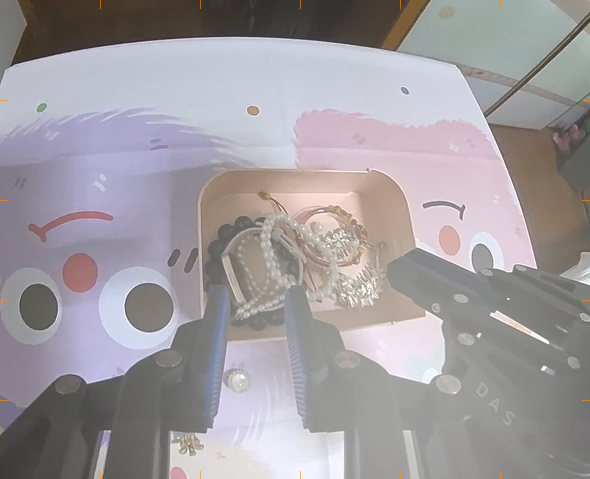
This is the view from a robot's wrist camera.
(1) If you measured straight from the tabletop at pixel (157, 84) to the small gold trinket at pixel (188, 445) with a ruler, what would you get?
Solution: 0.340 m.
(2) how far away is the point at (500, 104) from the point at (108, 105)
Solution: 1.612 m.
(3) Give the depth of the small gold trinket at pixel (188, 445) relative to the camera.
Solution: 0.218 m.
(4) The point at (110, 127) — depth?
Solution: 0.269 m.
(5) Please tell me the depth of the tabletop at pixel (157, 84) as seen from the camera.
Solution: 0.293 m.
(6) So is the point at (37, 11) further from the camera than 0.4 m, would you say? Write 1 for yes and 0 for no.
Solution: 1
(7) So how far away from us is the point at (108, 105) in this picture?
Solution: 0.273 m.
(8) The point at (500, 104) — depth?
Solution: 1.261 m.
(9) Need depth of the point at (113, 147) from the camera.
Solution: 0.265 m.
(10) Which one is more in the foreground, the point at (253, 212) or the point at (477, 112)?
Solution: The point at (253, 212).
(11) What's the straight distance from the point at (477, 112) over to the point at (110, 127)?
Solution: 0.498 m.
